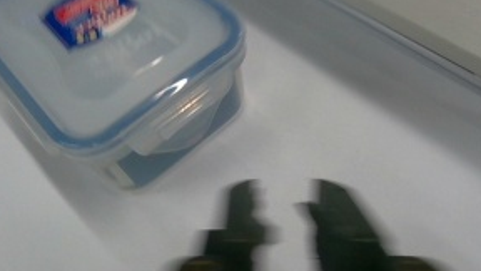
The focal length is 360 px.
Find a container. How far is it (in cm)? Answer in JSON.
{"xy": [111, 62], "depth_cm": 14.5}
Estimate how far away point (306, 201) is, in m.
0.168
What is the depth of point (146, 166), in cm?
17.1
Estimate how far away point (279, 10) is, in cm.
22.4
